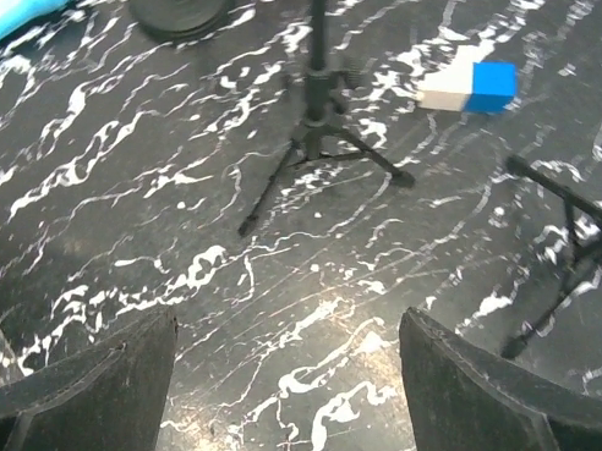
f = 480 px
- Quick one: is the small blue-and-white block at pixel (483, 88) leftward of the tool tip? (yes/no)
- No.
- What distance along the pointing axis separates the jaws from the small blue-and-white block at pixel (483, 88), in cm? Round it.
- 31 cm.
